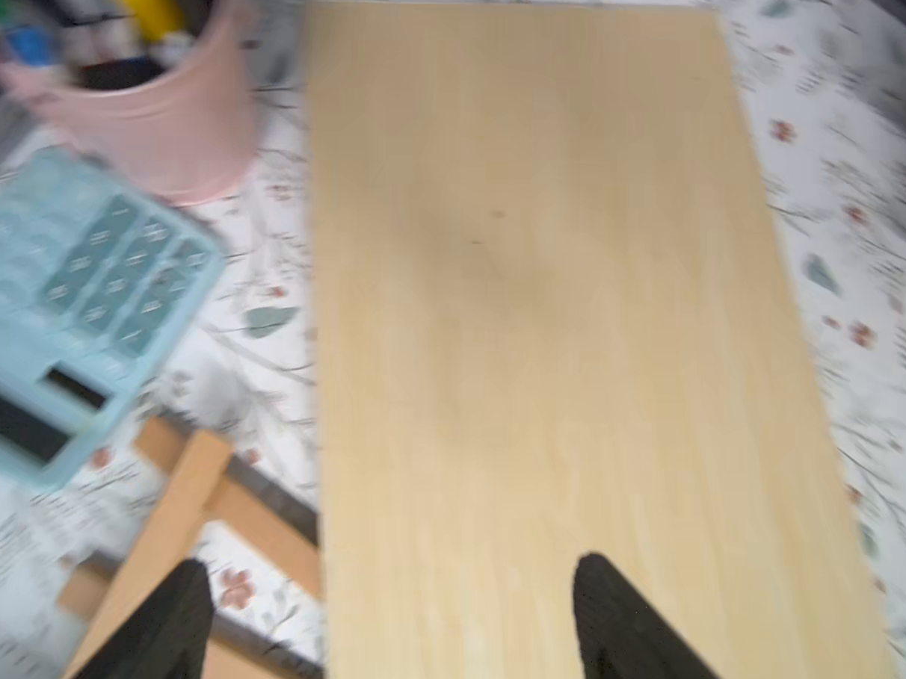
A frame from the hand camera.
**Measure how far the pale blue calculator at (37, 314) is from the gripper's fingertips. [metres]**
Around 0.245 metres, I'd say.

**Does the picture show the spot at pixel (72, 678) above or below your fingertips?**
In the picture, the spot at pixel (72, 678) is below the fingertips.

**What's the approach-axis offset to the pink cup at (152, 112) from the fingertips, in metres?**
The pink cup at (152, 112): 0.152 metres.

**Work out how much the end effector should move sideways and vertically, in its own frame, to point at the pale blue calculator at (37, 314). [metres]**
You'd move 0.179 metres left and 0.036 metres down.

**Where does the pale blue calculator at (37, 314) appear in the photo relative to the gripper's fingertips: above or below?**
The pale blue calculator at (37, 314) appears above the gripper's fingertips in the photo.

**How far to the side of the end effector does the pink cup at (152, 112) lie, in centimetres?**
That's 9.6 centimetres left.

